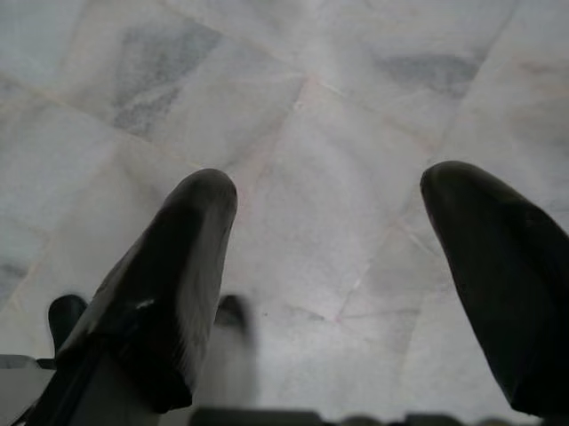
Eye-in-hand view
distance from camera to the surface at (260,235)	0.634 metres
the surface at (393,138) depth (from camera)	0.673 metres
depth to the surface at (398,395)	0.616 metres
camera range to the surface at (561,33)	0.750 metres
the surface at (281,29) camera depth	0.684 metres
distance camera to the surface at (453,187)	0.087 metres
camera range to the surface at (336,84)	0.678 metres
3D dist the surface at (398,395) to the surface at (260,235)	0.369 metres
